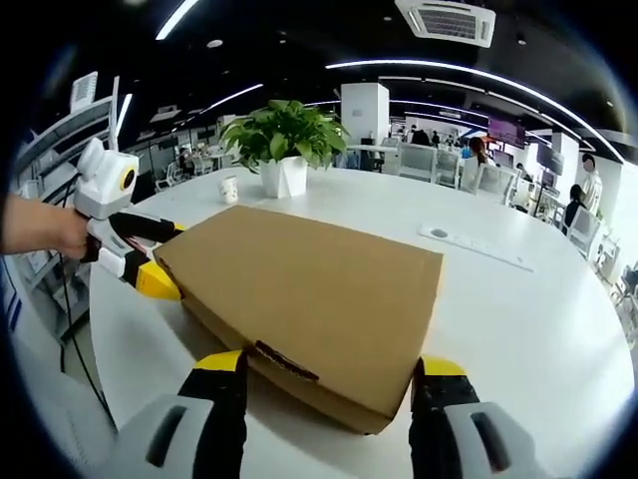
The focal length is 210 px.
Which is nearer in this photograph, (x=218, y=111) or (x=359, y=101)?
(x=359, y=101)

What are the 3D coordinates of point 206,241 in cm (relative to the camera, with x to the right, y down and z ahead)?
(-12.4, -1.5, 19.1)

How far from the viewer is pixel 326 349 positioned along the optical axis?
9.6cm

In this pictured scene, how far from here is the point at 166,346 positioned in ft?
0.60

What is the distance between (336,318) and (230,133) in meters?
0.60

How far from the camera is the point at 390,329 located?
104mm

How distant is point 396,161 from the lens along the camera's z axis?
2.26 metres

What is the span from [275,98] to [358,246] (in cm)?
632.9

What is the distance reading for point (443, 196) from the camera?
0.67 m

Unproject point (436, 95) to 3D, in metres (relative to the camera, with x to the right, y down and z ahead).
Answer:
(2.965, -4.424, 3.906)

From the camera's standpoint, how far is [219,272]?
14.9 cm

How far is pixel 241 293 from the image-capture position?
12.9cm

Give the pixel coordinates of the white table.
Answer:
(558, 329)

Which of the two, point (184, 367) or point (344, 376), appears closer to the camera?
point (344, 376)

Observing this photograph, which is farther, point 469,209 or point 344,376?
point 469,209

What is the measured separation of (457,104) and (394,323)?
21.687ft

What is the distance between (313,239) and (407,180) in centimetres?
82.3

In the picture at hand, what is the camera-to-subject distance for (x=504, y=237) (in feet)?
1.35
